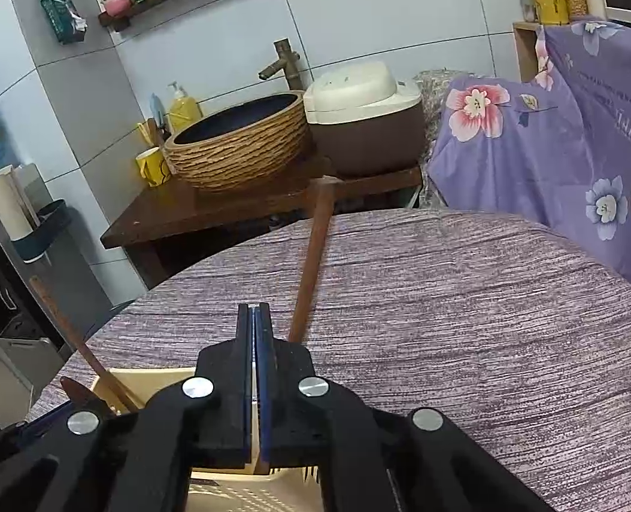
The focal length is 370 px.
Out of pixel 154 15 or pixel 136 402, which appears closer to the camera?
pixel 136 402

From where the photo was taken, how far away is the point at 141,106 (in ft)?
3.536

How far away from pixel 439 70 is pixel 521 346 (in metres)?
0.870

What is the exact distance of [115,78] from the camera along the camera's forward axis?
3.133ft

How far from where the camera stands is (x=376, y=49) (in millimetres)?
973

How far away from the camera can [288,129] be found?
766 millimetres

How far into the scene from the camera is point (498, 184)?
0.638m

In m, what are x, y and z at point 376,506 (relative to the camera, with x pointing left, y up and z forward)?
(-0.013, -0.045, 0.055)

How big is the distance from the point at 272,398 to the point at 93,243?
3.465ft

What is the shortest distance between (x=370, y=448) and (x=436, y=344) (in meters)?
0.315

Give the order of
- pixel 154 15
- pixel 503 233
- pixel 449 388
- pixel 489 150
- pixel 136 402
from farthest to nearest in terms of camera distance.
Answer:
pixel 154 15 → pixel 489 150 → pixel 503 233 → pixel 449 388 → pixel 136 402

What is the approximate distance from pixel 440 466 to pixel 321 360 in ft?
1.070

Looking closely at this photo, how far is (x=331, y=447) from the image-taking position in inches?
2.76

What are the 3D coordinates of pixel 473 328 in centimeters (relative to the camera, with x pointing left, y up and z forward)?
(-16.8, -7.8, 35.9)

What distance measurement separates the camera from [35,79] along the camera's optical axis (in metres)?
0.639

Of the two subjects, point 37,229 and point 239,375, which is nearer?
point 239,375

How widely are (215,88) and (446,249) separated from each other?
918mm

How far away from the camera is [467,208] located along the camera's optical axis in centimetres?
67.1

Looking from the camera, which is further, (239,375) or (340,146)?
(340,146)

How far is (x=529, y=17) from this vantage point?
822 millimetres

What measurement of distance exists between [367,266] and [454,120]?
0.391 meters

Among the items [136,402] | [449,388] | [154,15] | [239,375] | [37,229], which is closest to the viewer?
[239,375]

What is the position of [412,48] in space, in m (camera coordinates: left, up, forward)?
(-0.318, 0.610, 0.962)
